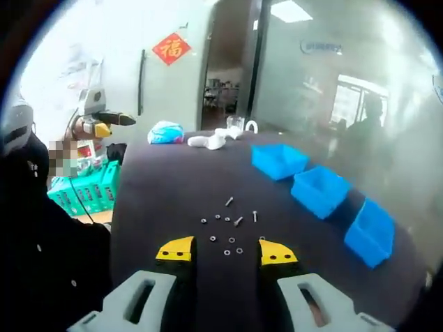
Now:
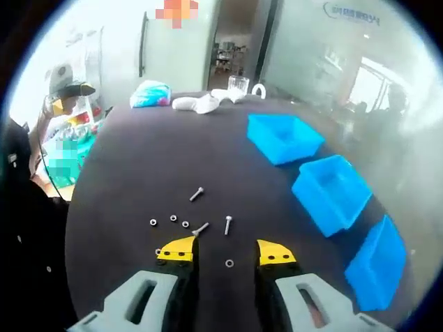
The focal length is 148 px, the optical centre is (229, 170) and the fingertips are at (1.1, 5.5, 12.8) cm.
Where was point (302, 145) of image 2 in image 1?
[293, 164]
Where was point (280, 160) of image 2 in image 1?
[280, 176]
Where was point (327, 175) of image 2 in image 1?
[316, 180]
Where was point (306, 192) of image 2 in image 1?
[302, 192]
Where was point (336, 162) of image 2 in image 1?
[320, 171]
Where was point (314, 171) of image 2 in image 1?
[305, 179]
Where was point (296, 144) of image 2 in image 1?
[288, 164]
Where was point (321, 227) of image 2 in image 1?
[317, 214]
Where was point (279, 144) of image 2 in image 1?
[277, 165]
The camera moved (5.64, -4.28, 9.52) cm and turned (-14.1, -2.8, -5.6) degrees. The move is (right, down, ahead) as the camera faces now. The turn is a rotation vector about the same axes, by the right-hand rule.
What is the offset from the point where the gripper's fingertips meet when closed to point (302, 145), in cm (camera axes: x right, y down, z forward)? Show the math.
Match in image 1: (293, 164)
Lens distortion: too large to triangulate
Depth ≈ 27.2 cm
Right of the camera ≈ 14.7 cm
Down from the camera ≈ -5.1 cm
Offset = (right, down, depth) − fingertips = (14.7, -5.1, 27.2) − (1.1, 5.5, 12.8) = (13.6, -10.6, 14.4) cm
Between the fingers? no
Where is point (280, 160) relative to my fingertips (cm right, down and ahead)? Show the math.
Match in image 1: (280, 176)
Lens distortion: too large to triangulate
Depth ≈ 27.1 cm
Right of the camera ≈ 9.7 cm
Down from the camera ≈ -2.0 cm
Offset = (right, down, depth) − fingertips = (9.7, -2.0, 27.1) − (1.1, 5.5, 12.8) = (8.6, -7.5, 14.3) cm
Between the fingers? no
